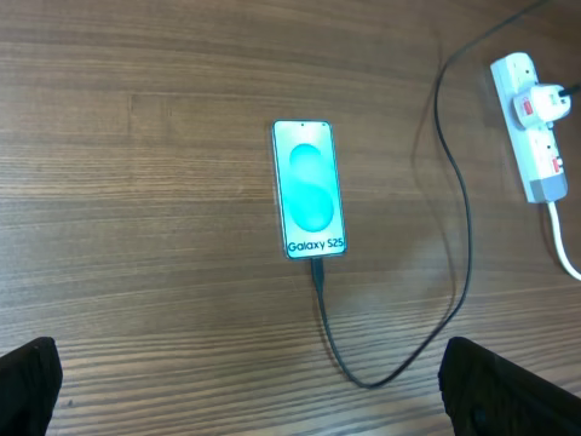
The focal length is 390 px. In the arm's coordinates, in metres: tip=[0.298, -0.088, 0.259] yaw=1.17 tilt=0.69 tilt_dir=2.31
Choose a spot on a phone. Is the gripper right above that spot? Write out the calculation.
Phone: pixel (303, 138)
Going straight down, the gripper lands at: (151, 301)
Gap right in the picture ≈ 0.148 m
Gap up in the picture ≈ 0.170 m
Picture right, in the arm's axes = (cos(yaw), sin(yaw)) = (cos(1.17), sin(1.17)) = (0.390, 0.921)
Picture up, in the arm's axes = (-sin(yaw), cos(yaw)) = (-0.921, 0.390)
Move = gap right · picture right + gap up · picture up = 0.148 · (0.390, 0.921) + 0.170 · (-0.921, 0.390) = (-0.099, 0.203) m
Target = tip + move = (0.298, -0.088) + (-0.099, 0.203) = (0.199, 0.115) m
Length of the move = √((-0.099)² + 0.203²) = 0.226 m
Lined up (within 0.02 m)? 0.226 ≥ 0.02, so no
